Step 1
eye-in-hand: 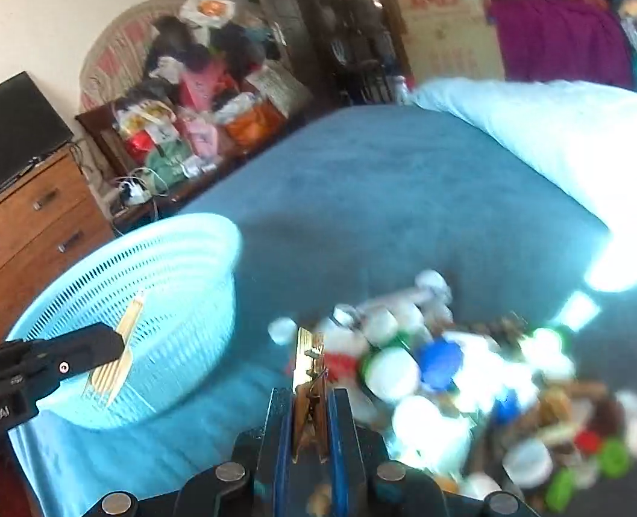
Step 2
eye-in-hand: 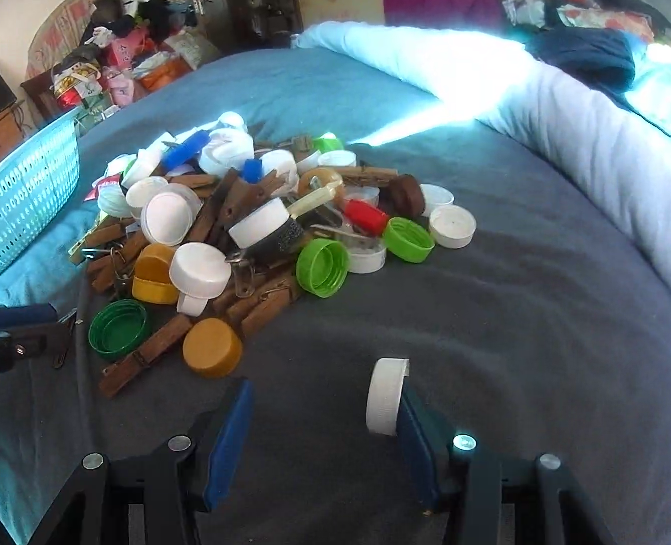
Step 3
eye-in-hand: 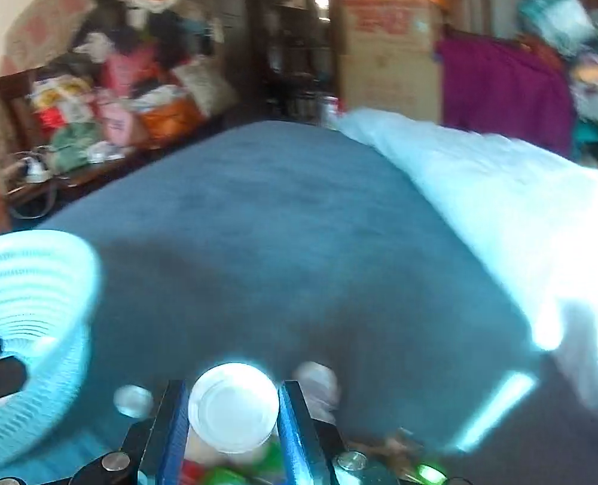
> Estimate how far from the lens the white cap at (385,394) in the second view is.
10 cm.
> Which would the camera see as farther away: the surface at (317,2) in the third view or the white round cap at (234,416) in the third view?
The surface at (317,2) in the third view.
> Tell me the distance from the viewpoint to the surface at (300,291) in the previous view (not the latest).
15 cm.
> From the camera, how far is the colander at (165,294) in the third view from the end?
52 cm.
